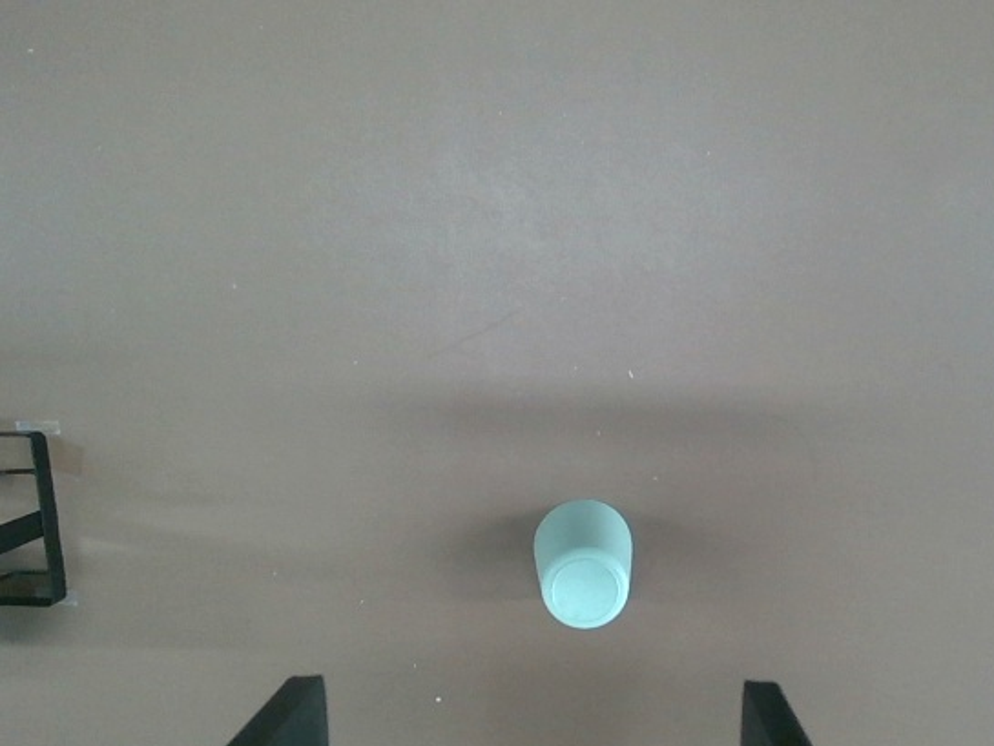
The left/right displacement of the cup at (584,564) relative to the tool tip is 1 centimeter to the right.
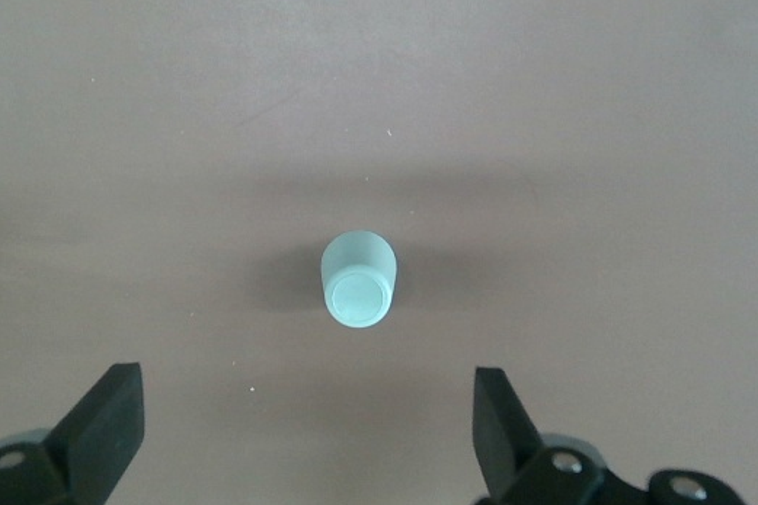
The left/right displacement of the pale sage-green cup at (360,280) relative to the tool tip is 2 centimeters to the right.
